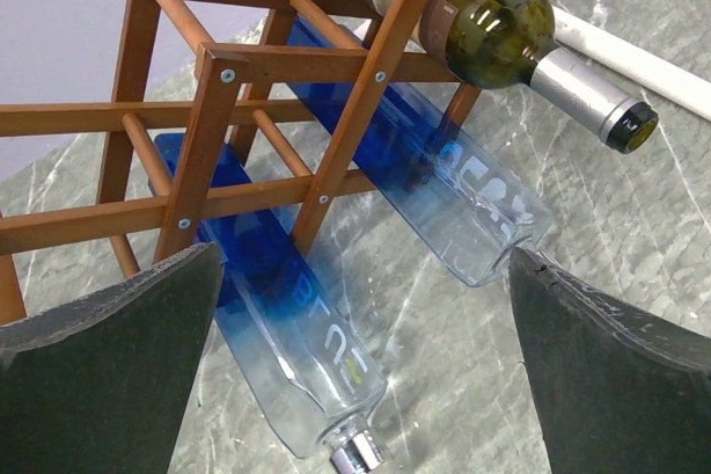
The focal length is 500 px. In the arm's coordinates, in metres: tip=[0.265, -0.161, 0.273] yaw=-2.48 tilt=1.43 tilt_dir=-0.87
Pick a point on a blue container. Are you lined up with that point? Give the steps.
Blue container: pixel (476, 213)
Where the gripper would land, going straight down: (461, 398)
Gap right in the picture ≈ 0.027 m
Gap up in the picture ≈ 0.093 m
Picture right, in the arm's axes = (cos(yaw), sin(yaw)) = (cos(-2.48), sin(-2.48)) = (-0.789, -0.614)
Picture up, in the arm's axes = (-sin(yaw), cos(yaw)) = (0.614, -0.789)
Move = gap right × picture right + gap up × picture up = 0.027 × (-0.789, -0.614) + 0.093 × (0.614, -0.789) = (0.036, -0.090) m
New position = tip + move = (0.265, -0.161) + (0.036, -0.090) = (0.301, -0.251) m
Length of the move = √(0.036² + (-0.090)²) = 0.097 m
Lined up (within 0.02 m)? 0.097 ≥ 0.02, so no
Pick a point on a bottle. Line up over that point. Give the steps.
Bottle: pixel (312, 372)
Where the gripper would land, going straight down: (461, 398)
Gap right in the picture ≈ -0.082 m
Gap up in the picture ≈ 0.003 m
Picture right, in the arm's axes = (cos(yaw), sin(yaw)) = (cos(-2.48), sin(-2.48)) = (-0.789, -0.614)
Picture up, in the arm's axes = (-sin(yaw), cos(yaw)) = (0.614, -0.789)
Move = gap right × picture right + gap up × picture up = -0.082 × (-0.789, -0.614) + 0.003 × (0.614, -0.789) = (0.067, 0.048) m
New position = tip + move = (0.265, -0.161) + (0.067, 0.048) = (0.332, -0.113) m
Length of the move = √(0.067² + 0.048²) = 0.082 m
Lined up already (within 0.02 m)? 0.082 ≥ 0.02, so no
